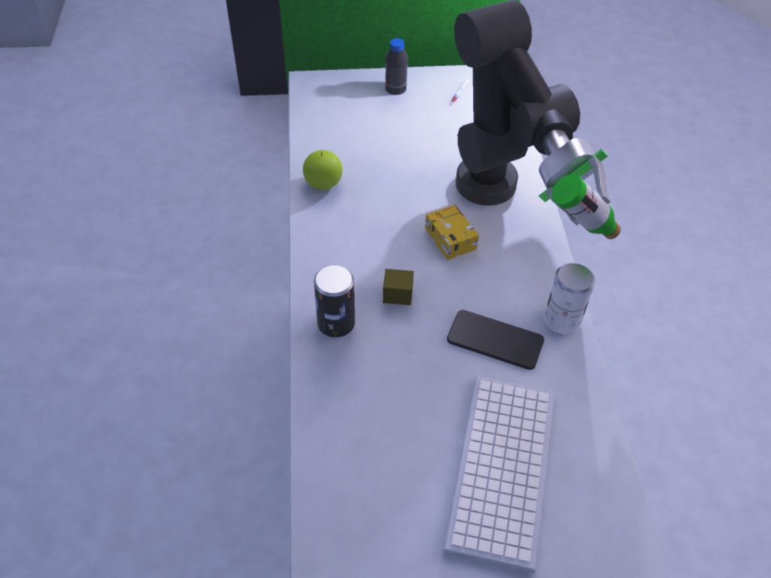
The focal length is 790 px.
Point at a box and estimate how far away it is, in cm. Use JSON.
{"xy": [451, 232], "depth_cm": 147.6}
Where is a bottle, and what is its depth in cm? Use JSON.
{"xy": [585, 206], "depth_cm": 124.7}
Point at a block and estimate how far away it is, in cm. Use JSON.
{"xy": [397, 287], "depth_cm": 138.5}
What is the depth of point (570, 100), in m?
1.436
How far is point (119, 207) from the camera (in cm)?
285.8
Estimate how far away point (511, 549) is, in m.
1.121
